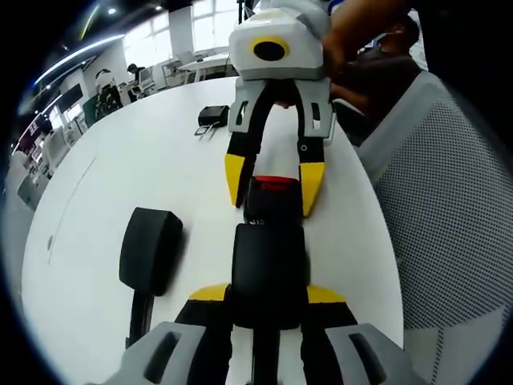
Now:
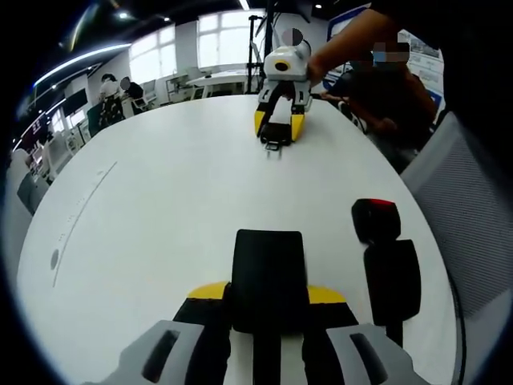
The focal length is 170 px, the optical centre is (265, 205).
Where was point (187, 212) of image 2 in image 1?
[127, 191]
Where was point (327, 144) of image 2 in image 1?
[273, 117]
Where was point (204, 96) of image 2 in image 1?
[197, 80]
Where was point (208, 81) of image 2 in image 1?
[200, 65]
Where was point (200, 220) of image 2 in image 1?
[133, 197]
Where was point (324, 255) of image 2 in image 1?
[211, 229]
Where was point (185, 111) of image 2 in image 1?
[161, 99]
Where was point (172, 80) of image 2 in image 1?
[168, 65]
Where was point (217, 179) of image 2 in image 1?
[155, 161]
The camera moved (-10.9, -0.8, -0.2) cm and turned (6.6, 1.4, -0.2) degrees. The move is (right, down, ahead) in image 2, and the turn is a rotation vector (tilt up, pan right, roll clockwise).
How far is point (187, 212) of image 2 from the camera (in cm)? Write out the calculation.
Same point in image 1: (127, 191)
Lens distortion: too large to triangulate
Depth by eye: about 18.0 cm
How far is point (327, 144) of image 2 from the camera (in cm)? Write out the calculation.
Same point in image 1: (273, 117)
Lens distortion: too large to triangulate
Depth by eye: about 29.1 cm
